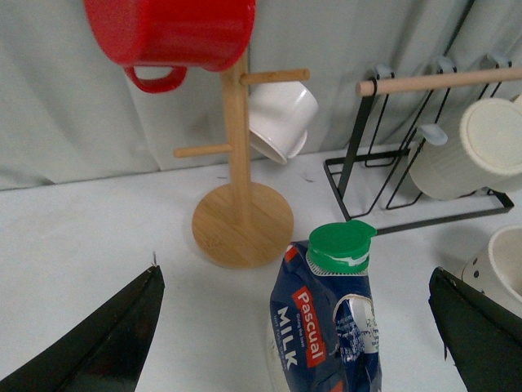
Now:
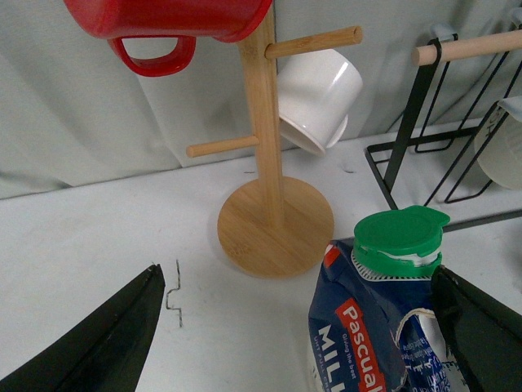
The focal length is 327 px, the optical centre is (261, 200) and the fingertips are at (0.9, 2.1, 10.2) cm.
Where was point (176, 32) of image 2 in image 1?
[178, 64]
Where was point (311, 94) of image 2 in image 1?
[276, 113]
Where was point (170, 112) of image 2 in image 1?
[155, 120]
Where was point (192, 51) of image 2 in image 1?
[184, 74]
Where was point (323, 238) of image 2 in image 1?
[284, 235]
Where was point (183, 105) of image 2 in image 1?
[167, 115]
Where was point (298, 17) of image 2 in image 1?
[268, 50]
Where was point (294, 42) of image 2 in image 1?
[261, 74]
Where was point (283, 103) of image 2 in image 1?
[253, 119]
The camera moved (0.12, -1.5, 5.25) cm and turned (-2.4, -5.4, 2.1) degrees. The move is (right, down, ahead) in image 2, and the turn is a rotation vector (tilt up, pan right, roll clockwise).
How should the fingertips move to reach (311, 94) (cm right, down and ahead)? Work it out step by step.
Match in image 1: (276, 113)
Lens distortion: small
Corrected for the turn = (276, 113) rotated by (2.4, 5.4, -2.1) degrees = (304, 96)
Shift in x = 304 - 311 = -7 px, too small to triangulate
Depth ~ 24.6 cm
Right of the camera = (x - centre x) * depth / focal length = (311 - 261) * 24.6 / 327 = 3.8 cm
Down from the camera = (y - centre y) * depth / focal length = (94 - 200) * 24.6 / 327 = -8.0 cm
From the fingertips = (right, down, depth) - fingertips = (3.8, -8.0, 24.6) - (0.9, 2.1, 10.2) = (2.9, -10.1, 14.4) cm
Would closing now pinch that exact spot? no
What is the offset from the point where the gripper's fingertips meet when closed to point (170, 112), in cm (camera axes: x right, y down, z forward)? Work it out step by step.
Match in image 1: (155, 120)
Lens distortion: small
Corrected for the turn = (155, 120) rotated by (2.4, 5.4, -2.1) degrees = (184, 111)
Shift in x = 184 - 170 = 14 px
Pixels from centre = 184 - 261 = -77 px
Depth = (focal length * move right - pixels from centre * move ahead) / shift = (327 * 0.12 - (-77) * 5.25) / 14 = (39.24 - (-404.25)) / 14 = 443.49 / 14 = 31.7 cm
Right of the camera = (x - centre x) * depth / focal length = (170 - 261) * 31.7 / 327 = -8.8 cm
Down from the camera = (y - centre y) * depth / focal length = (112 - 200) * 31.7 / 327 = -8.5 cm
From the fingertips = (right, down, depth) - fingertips = (-8.8, -8.5, 31.7) - (0.9, 2.1, 10.2) = (-9.7, -10.6, 21.5) cm
Would closing now pinch that exact spot? no
